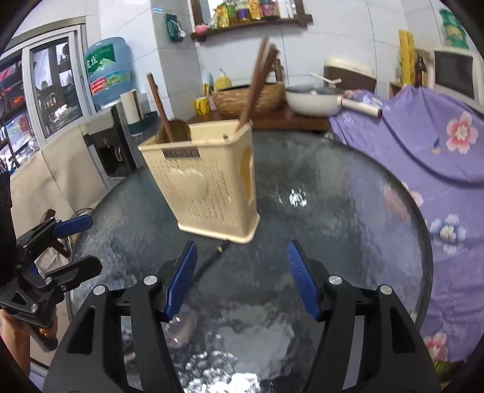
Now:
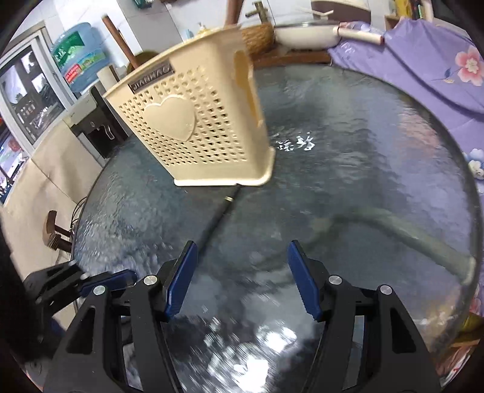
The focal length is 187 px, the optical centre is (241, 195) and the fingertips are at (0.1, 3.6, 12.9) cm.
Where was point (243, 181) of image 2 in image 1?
[232, 238]
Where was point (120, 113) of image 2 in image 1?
[149, 165]
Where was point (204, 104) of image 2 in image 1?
[215, 183]
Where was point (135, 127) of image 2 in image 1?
[159, 179]
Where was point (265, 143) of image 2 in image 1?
[253, 211]
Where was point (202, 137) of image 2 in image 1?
[208, 203]
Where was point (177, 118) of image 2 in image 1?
[193, 185]
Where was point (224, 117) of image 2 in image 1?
[227, 195]
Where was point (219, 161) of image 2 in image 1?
[217, 221]
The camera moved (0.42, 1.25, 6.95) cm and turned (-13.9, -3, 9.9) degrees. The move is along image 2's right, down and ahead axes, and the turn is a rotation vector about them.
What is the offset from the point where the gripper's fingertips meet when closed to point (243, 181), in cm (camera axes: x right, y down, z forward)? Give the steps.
Same point in image 1: (232, 238)
Lens distortion: too large to triangulate
Estimated depth: about 20.6 cm
Right of the camera = (x - centre x) * depth / focal length = (243 - 241) * 20.6 / 187 = 0.2 cm
Down from the camera = (y - centre y) * depth / focal length = (181 - 195) * 20.6 / 187 = -1.5 cm
Offset = (right, down, depth) - fingertips = (0.2, -1.5, 20.6) - (0.1, 3.6, 12.9) = (0.1, -5.1, 7.7) cm
If I closed now, would that point be between the fingertips? no
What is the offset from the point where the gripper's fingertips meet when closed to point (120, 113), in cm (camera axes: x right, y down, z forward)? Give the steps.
Same point in image 1: (149, 165)
Lens distortion: too large to triangulate
Estimated depth: about 15.2 cm
Right of the camera: about -12.8 cm
Down from the camera: about -8.6 cm
Offset = (right, down, depth) - fingertips = (-12.8, -8.6, 15.2) - (0.1, 3.6, 12.9) = (-12.9, -12.2, 2.3) cm
If I closed now, would that point be between the fingertips? no
